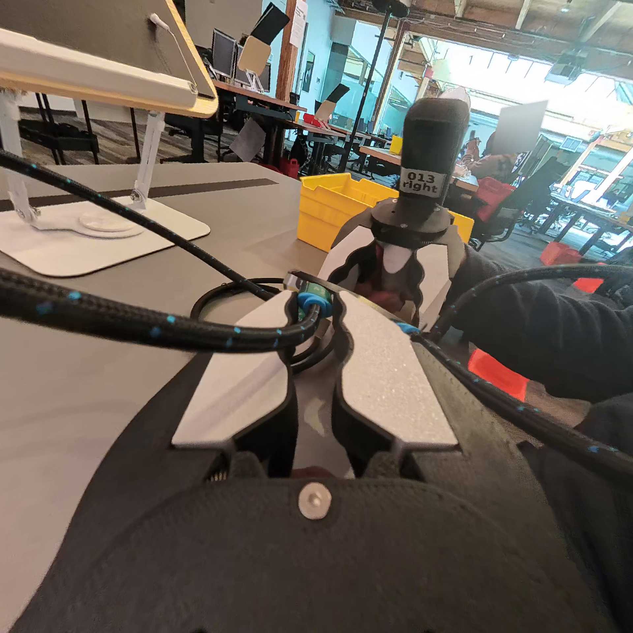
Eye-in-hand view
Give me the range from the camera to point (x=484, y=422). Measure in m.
The camera is 0.067 m from point (x=484, y=422).
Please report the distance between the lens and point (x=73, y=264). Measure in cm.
Roughly 28.5 cm from the viewpoint.
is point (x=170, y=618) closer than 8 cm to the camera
Yes
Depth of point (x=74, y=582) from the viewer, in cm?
It's roughly 4.3 cm from the lens.
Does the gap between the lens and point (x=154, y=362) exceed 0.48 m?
No
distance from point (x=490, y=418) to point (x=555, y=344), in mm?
Roughly 329 mm in a straight line.
